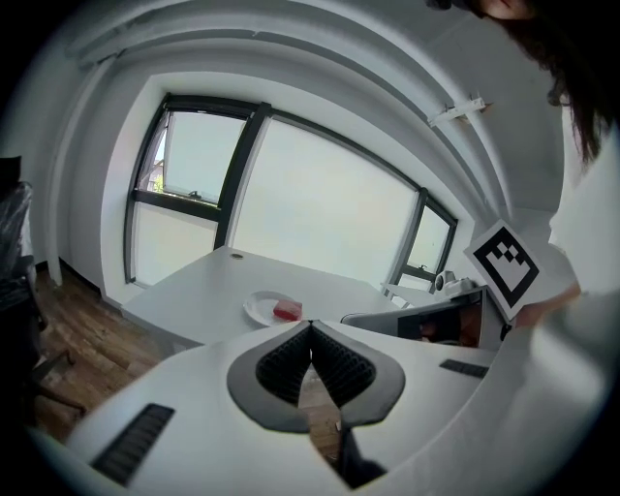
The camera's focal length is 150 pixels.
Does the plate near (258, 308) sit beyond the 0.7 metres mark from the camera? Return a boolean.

false

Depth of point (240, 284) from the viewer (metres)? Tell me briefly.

Around 0.41 metres.

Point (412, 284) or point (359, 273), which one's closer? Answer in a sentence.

Pretty sure it's point (359, 273).

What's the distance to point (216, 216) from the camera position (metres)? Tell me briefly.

0.90 metres, roughly.

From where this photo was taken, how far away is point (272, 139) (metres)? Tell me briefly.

Roughly 0.94 metres.

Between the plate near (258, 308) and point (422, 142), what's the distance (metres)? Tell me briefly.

Just about 1.56 metres.

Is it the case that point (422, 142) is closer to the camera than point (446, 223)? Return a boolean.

true

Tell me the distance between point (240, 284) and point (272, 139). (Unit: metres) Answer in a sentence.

That's roughly 1.07 metres.

